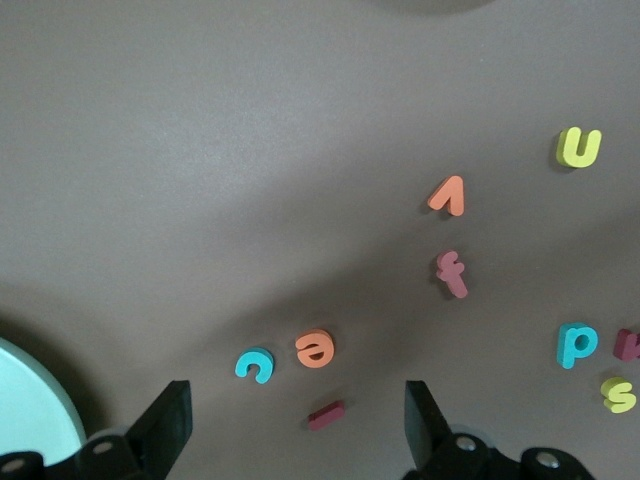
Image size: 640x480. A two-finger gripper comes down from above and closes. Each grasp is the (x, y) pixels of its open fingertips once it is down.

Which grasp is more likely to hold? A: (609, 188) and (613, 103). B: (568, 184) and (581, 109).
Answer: B

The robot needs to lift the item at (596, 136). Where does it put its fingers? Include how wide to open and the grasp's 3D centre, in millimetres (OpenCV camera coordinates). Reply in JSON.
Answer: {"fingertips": [[542, 145], [606, 148]], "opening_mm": 44, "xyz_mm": [164, -63, 250]}

